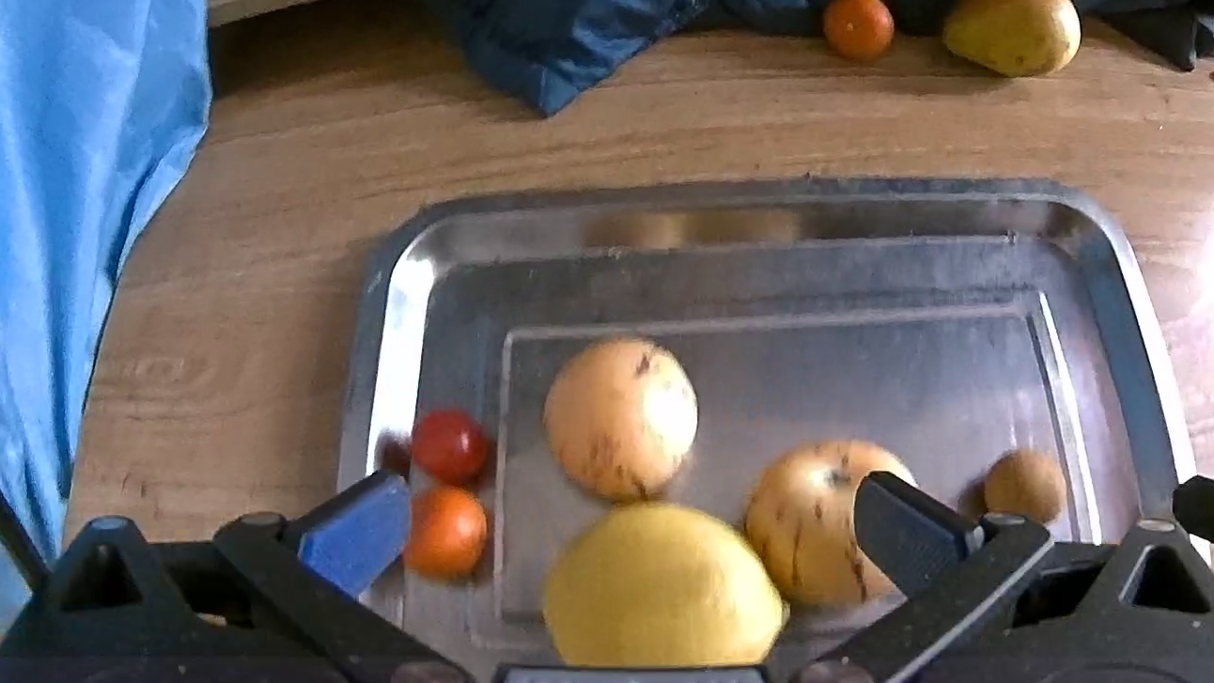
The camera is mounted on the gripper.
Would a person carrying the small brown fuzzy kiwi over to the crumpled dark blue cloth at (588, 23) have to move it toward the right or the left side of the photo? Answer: Left.
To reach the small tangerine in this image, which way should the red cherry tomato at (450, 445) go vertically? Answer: Up.
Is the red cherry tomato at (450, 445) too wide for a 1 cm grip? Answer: Yes.
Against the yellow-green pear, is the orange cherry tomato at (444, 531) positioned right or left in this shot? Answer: Left.
